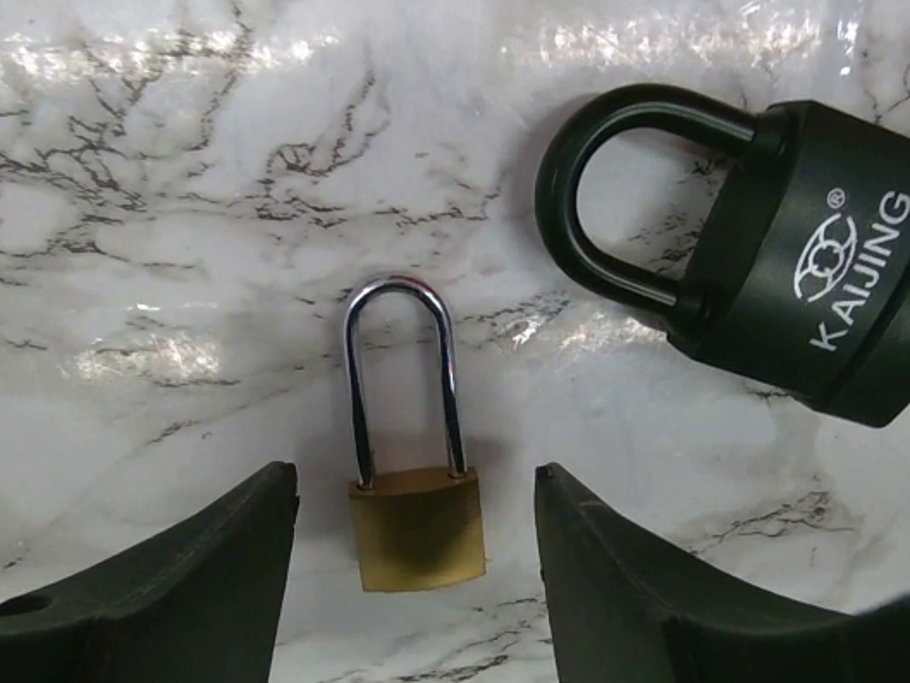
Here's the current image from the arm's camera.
If the photo were rotated 180 degrees, would the black padlock at (835, 281) be to the right or left of the brass padlock at (417, 516)?
Answer: Left
One person says the brass padlock at (417, 516) is left of the black padlock at (835, 281) in the camera view; another says right. Which word did the mistaken person use: left or right?
Answer: Right
To drag a selection box from the center of the black padlock at (835, 281) to the center of the brass padlock at (417, 516) in top-origin pixel coordinates, would the y displacement be negative or positive?
Answer: Positive
